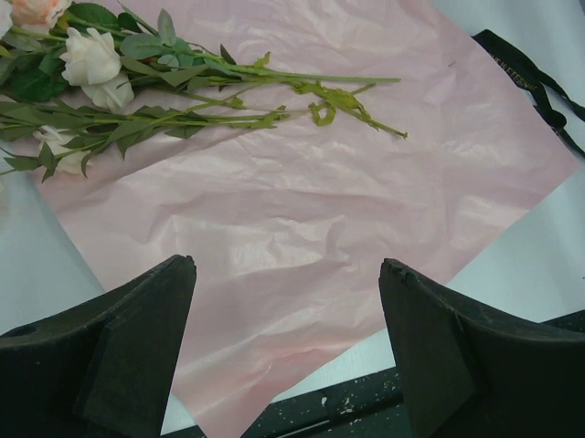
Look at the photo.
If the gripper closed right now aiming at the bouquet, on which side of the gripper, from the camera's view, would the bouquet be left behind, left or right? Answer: Left.
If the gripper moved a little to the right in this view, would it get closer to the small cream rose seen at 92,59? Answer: No.
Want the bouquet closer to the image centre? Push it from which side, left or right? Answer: Left.
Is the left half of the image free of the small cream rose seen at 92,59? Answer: No.
